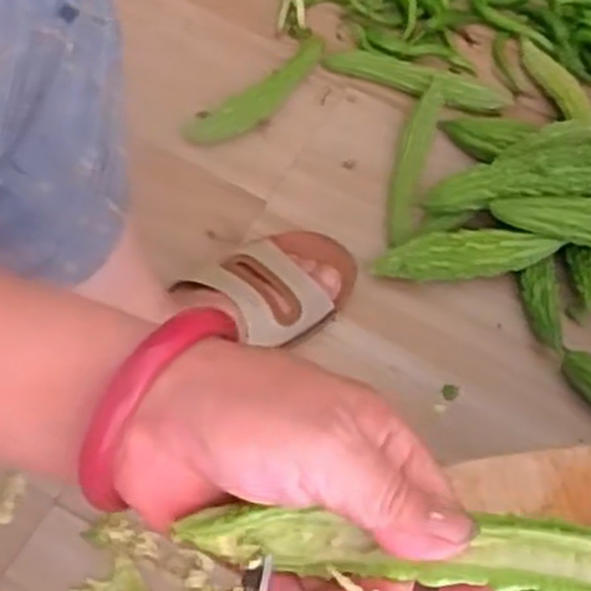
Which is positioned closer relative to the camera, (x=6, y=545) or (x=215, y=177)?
(x=6, y=545)

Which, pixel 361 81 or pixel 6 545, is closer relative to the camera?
pixel 6 545

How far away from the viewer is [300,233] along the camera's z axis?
0.752 metres

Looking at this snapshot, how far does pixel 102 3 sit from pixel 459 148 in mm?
450

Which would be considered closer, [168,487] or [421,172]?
[168,487]

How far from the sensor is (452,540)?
26.7 centimetres

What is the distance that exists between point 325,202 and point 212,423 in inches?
21.27

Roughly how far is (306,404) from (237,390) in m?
0.021

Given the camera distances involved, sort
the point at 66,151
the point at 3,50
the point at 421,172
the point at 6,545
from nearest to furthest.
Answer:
the point at 3,50
the point at 66,151
the point at 6,545
the point at 421,172

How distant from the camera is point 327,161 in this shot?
31.94 inches

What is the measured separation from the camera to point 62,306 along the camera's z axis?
0.290 m

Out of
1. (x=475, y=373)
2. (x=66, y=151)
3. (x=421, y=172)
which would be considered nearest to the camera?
(x=66, y=151)

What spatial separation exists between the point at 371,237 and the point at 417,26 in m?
0.228

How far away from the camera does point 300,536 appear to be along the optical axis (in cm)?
28.9

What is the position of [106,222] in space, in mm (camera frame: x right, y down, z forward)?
(-105, -41, 505)

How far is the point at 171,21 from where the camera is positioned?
2.875 ft

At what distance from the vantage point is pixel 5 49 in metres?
0.387

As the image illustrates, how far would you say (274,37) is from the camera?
0.864 m

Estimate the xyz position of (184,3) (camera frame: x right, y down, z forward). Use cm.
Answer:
(-10.8, -28.4, 88.7)

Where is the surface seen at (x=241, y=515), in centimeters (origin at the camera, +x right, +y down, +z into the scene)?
(-1.6, 6.7, 27.4)

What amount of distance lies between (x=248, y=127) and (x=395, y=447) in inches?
22.47

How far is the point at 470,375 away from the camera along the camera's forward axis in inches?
28.10

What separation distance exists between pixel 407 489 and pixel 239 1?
27.95 inches
